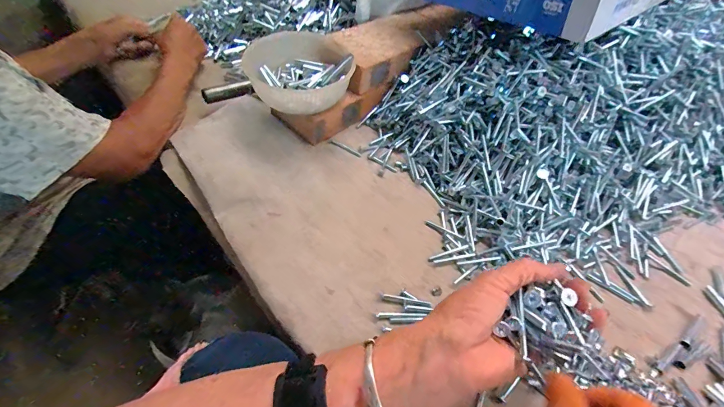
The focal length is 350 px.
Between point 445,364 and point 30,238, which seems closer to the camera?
point 445,364

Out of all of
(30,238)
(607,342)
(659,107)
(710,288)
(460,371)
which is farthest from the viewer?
(30,238)

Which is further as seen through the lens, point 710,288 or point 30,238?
point 30,238

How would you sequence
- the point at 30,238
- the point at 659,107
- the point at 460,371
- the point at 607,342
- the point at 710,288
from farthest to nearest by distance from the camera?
the point at 30,238 → the point at 659,107 → the point at 710,288 → the point at 607,342 → the point at 460,371

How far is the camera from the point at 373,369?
0.781 ft

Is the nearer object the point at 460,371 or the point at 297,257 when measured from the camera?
the point at 460,371

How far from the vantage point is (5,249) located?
0.543 m

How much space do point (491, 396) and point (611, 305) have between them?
7.34 inches

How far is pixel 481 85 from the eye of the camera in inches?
19.11

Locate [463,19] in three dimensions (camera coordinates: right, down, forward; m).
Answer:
(0.173, -0.314, 0.600)

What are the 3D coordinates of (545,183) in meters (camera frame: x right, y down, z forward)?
(0.240, -0.027, 0.460)

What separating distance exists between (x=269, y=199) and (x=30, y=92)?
12.53 inches

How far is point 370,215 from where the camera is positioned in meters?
0.463

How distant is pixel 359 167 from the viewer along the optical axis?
1.725 feet

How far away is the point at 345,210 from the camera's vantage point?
1.531ft

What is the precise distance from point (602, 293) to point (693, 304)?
0.099 metres

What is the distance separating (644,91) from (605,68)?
0.222 ft

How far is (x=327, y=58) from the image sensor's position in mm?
563

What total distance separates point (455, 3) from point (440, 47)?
6.5 cm

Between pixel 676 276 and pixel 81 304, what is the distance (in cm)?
86.5

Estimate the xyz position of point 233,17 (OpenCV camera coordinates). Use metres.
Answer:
(-0.275, -0.399, 0.758)

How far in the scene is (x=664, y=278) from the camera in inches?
16.73

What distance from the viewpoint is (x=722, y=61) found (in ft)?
1.688
